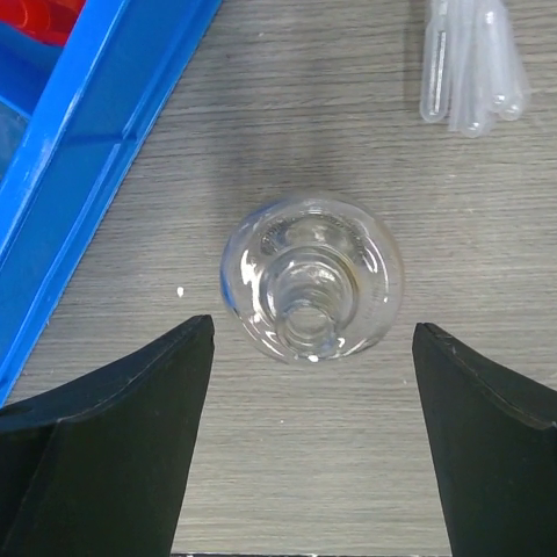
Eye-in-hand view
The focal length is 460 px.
**quick one: gripper goes right, does it move away from the blue bin seen at (7,298)?
A: No
B: Yes**
B

**gripper goes 18 mm forward, fingertips past the glassware seen at (311,267)?
A: Yes
B: No**
B

**what move in the camera's directions, left/right, up/down and forward/back, gets the blue bin seen at (7,298) to where the glassware seen at (311,267) is?
A: left by 123 mm; up by 12 mm; back by 6 mm
B: right by 123 mm; up by 12 mm; back by 6 mm**
B

